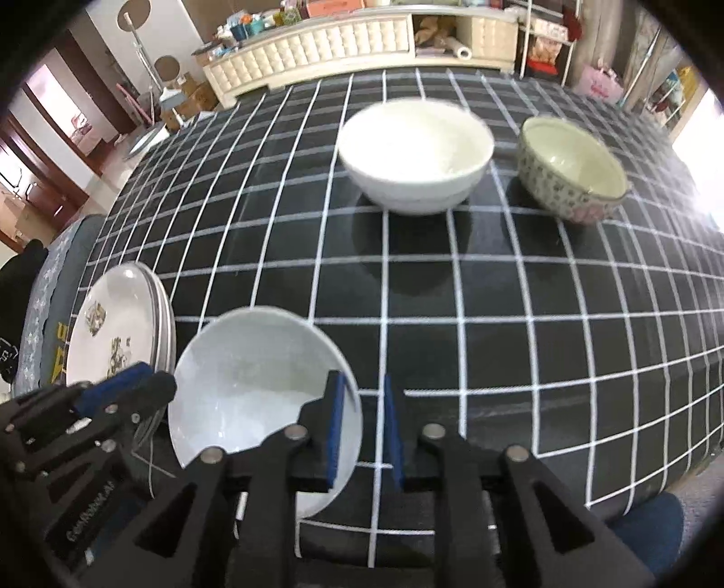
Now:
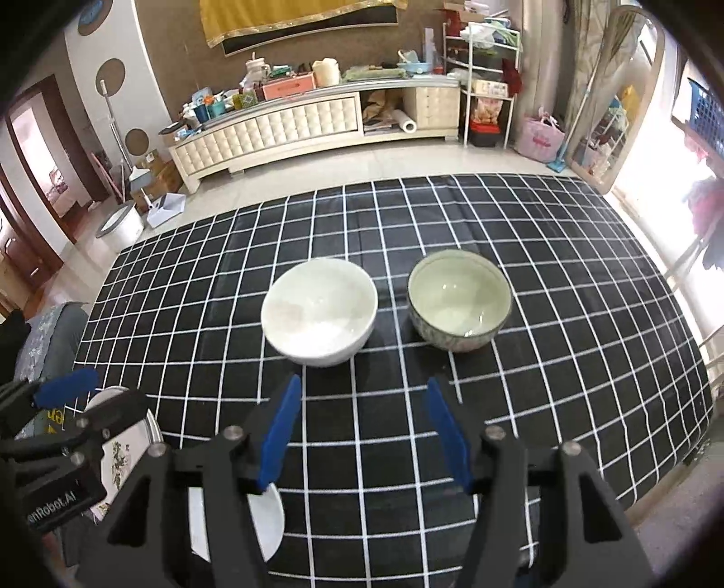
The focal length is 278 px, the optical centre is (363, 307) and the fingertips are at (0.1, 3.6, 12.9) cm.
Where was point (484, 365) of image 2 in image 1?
[596, 249]
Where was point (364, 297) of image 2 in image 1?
[470, 140]
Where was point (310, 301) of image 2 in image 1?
[400, 135]
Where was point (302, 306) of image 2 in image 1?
[391, 137]
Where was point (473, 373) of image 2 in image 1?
[587, 255]
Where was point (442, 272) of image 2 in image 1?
[545, 141]
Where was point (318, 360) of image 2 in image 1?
[414, 193]
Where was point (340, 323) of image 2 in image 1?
[440, 161]
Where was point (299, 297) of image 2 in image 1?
[386, 130]
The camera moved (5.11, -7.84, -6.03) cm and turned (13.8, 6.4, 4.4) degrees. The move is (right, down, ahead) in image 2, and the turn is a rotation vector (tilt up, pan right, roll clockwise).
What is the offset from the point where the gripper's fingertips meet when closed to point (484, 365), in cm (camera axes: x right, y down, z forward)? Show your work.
Same point in image 1: (596, 249)
Lens distortion: too large to triangulate
Depth: about 26.2 cm
Right of the camera: about 12.4 cm
Down from the camera: about 6.0 cm
From the fingertips = (right, down, depth) - fingertips = (12.4, 6.0, 26.2) - (0.1, 3.6, 12.9) = (12.3, 2.4, 13.3) cm
Would closing now pinch that exact spot? no
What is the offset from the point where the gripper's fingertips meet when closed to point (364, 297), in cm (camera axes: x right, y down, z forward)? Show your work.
Same point in image 1: (470, 140)
Lens distortion: too large to triangulate
Depth: about 27.0 cm
Right of the camera = (x - centre x) * depth / focal length = (364 - 363) * 27.0 / 278 = 0.1 cm
Down from the camera = (y - centre y) * depth / focal length = (297 - 307) * 27.0 / 278 = -1.0 cm
From the fingertips = (right, down, depth) - fingertips = (0.1, -1.0, 27.0) - (0.1, 3.6, 12.9) = (0.0, -4.6, 14.1) cm
Would closing now pinch that exact spot? no
